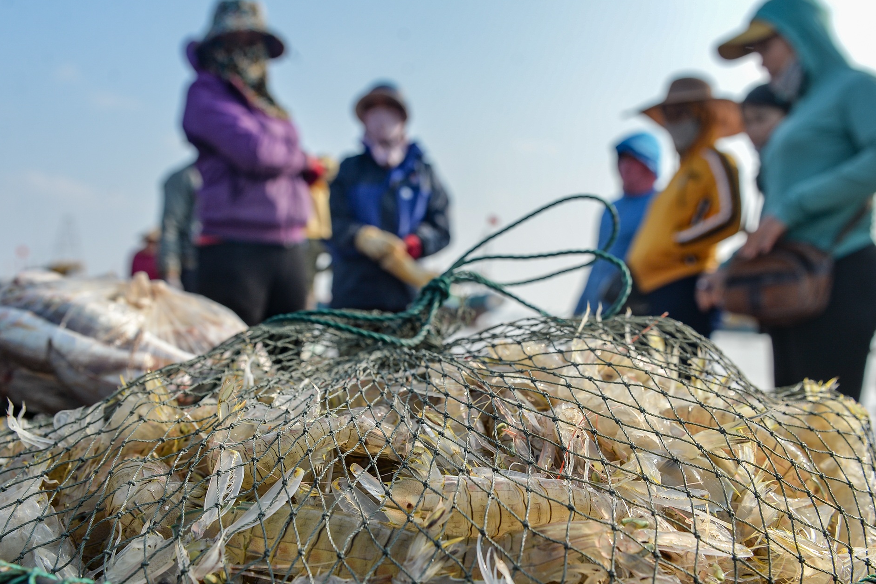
Straight-line distance, the black trousers seen at 836,328 to the spot at 424,188?
135 centimeters

The black trousers seen at 836,328 — depth?
191 centimeters

how far away is the shoulder bag seen at 785,281 from the camera in this shot
191 centimeters

